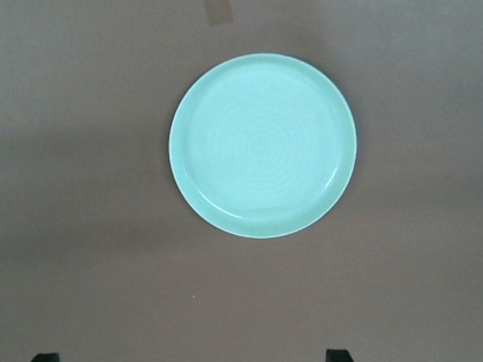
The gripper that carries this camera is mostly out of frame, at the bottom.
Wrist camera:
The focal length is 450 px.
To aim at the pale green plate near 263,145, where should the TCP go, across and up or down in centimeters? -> right by 5.0 and up by 8.2
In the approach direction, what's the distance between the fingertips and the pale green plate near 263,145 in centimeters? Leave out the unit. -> 29.8
